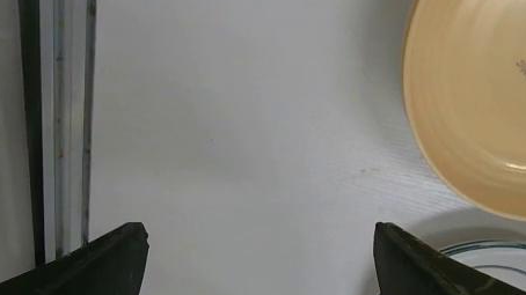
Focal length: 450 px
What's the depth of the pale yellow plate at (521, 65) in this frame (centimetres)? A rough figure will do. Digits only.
26
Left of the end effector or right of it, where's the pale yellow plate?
right
